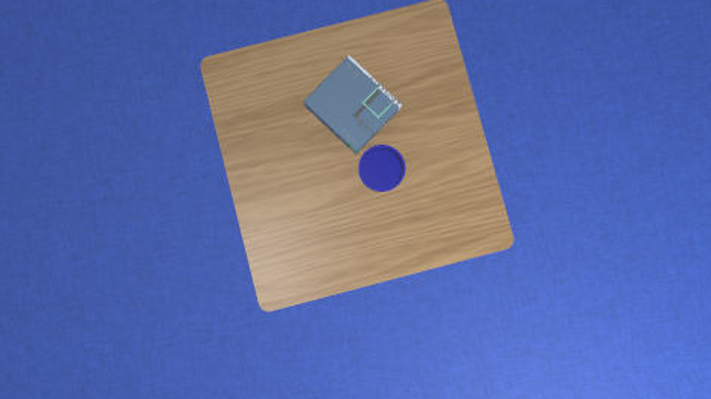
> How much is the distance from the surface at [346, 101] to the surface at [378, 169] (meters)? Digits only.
0.09
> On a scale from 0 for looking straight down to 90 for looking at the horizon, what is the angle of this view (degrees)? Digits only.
4
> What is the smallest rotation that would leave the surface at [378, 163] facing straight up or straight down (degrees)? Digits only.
0
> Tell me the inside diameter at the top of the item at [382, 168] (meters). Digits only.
0.05
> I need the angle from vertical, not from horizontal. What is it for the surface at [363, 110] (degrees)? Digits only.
90
